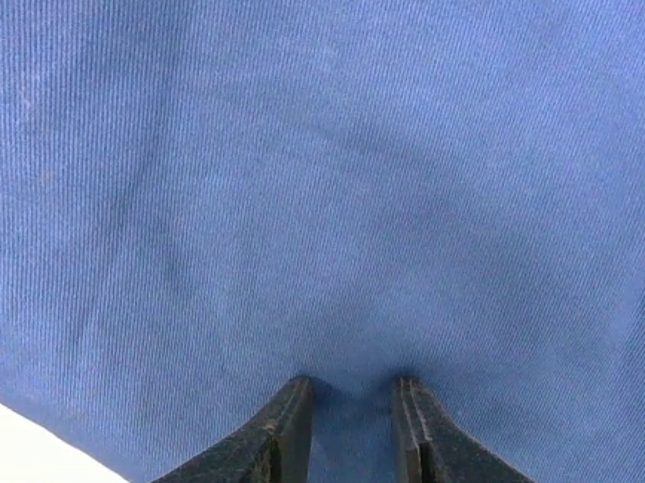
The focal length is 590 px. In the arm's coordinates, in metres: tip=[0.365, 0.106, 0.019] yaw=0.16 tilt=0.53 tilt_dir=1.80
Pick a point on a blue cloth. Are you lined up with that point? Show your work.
Blue cloth: at (538, 186)
Spot straight below the gripper: (350, 388)
Gap right in the picture ≈ 0.040 m
Gap up in the picture ≈ 0.052 m
Picture right, in the arm's axes = (cos(yaw), sin(yaw)) = (cos(0.16), sin(0.16)) = (0.987, 0.159)
Picture up, in the arm's axes = (-sin(yaw), cos(yaw)) = (-0.159, 0.987)
Move = gap right × picture right + gap up × picture up = 0.040 × (0.987, 0.159) + 0.052 × (-0.159, 0.987) = (0.031, 0.058) m
New position = tip + move = (0.365, 0.106) + (0.031, 0.058) = (0.396, 0.164) m
Distance to move = √(0.031² + 0.058²) = 0.066 m
Lined up (within 0.02 m)? 0.066 ≥ 0.02, so no
